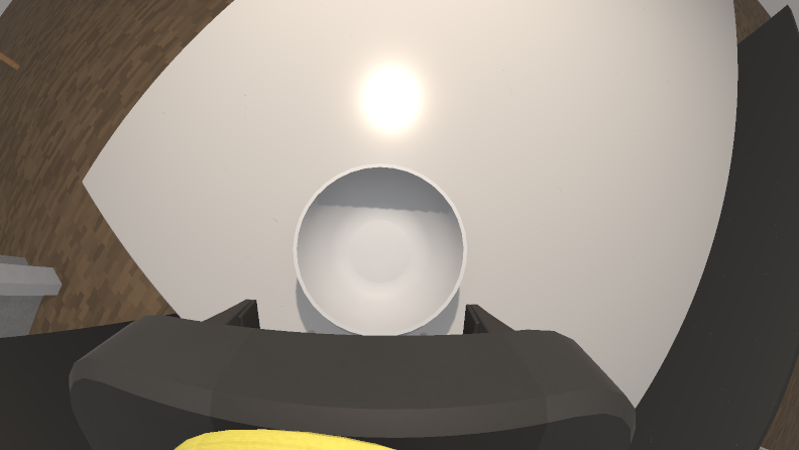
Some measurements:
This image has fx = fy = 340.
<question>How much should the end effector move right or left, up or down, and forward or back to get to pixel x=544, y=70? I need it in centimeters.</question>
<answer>19.1 centimetres to the right, then 17.0 centimetres up, then 23.5 centimetres forward</answer>
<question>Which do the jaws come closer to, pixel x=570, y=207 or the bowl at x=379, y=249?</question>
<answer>the bowl at x=379, y=249</answer>
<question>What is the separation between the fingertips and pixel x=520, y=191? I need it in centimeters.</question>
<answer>23.8 centimetres</answer>
